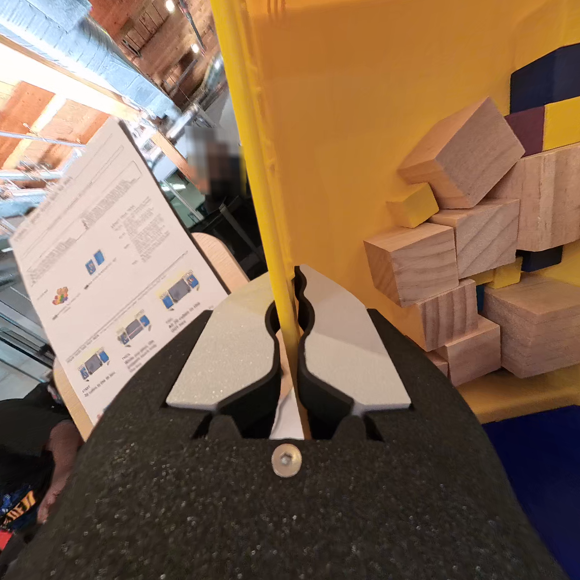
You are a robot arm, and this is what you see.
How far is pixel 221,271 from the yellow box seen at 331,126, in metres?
0.205 m

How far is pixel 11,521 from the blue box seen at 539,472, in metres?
1.110 m

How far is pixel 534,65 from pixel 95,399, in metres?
0.546 m

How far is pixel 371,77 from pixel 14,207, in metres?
5.066 m

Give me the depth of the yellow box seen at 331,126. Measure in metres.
0.154 m

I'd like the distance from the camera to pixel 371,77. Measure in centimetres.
14.8 cm

